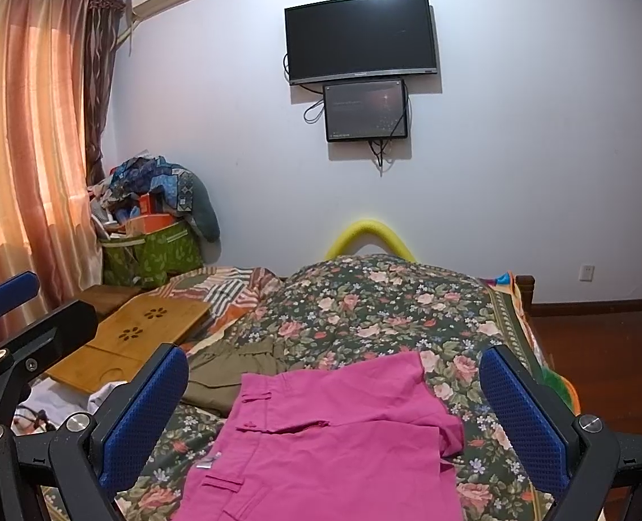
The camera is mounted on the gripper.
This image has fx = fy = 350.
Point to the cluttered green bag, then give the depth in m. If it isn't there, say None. column 155, row 251, 1.67 meters
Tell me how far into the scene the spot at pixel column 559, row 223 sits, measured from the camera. 1.50 meters.
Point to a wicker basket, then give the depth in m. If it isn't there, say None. None
